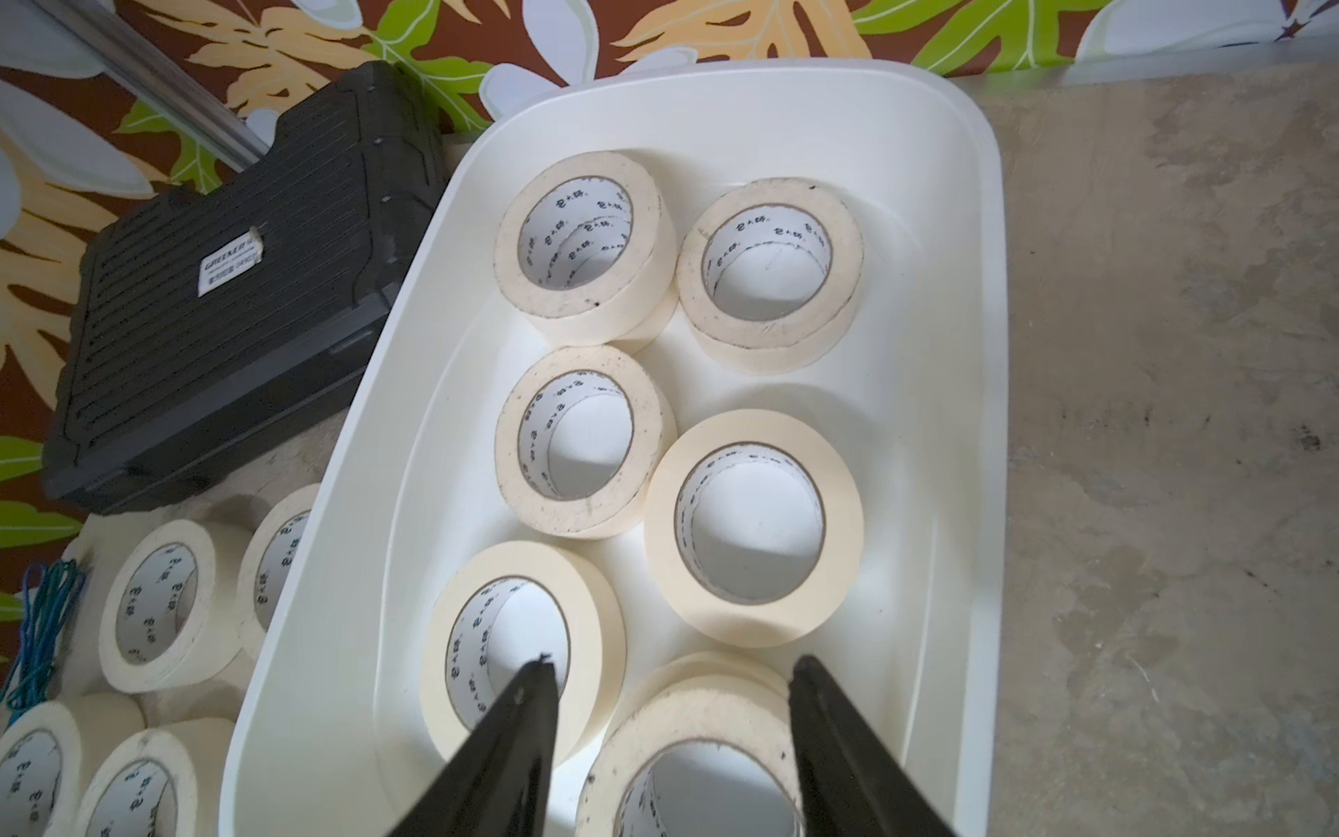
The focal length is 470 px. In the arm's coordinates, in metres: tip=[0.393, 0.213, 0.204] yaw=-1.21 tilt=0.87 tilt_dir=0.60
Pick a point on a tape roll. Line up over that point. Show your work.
Tape roll: pixel (792, 591)
Going straight down, the gripper lands at: (750, 646)
Error right in the picture ≈ 0.022 m
Error up in the picture ≈ 0.024 m
Picture right, in the arm's axes = (cos(yaw), sin(yaw)) = (cos(-1.21), sin(-1.21)) = (0.353, -0.936)
Picture up, in the arm's axes = (-sin(yaw), cos(yaw)) = (0.936, 0.353)
Move = error right × picture right + error up × picture up = 0.022 × (0.353, -0.936) + 0.024 × (0.936, 0.353) = (0.030, -0.012) m
New position = tip + move = (0.393, 0.213) + (0.030, -0.012) = (0.423, 0.201) m
Distance to move = √(0.030² + (-0.012)²) = 0.032 m
Lined up already (within 0.02 m)? 0.032 ≥ 0.02, so no
